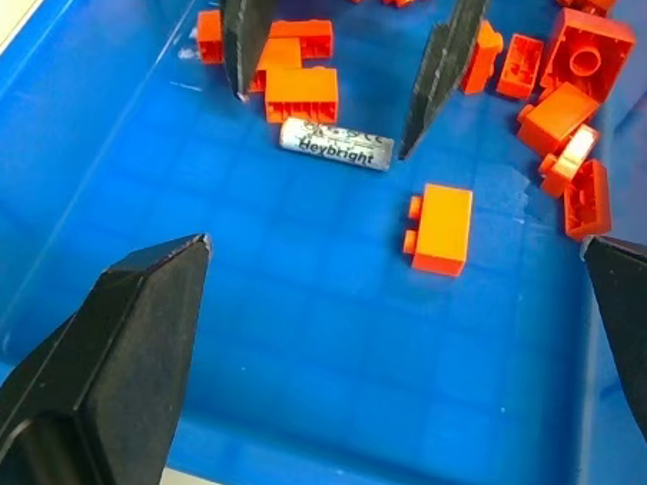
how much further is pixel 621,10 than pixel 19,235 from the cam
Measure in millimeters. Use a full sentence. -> The distance from the camera to pixel 621,10 exceeds that to pixel 19,235 by 59 millimeters.
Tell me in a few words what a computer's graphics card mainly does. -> Renders images for display
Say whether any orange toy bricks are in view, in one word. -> Yes
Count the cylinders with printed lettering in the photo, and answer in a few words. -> Just one cylinder
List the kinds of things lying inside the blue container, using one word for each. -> Bricks, battery
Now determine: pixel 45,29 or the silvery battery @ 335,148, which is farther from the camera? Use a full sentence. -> When pixel 45,29 and the silvery battery @ 335,148 are compared by camera distance, the farther is the silvery battery @ 335,148.
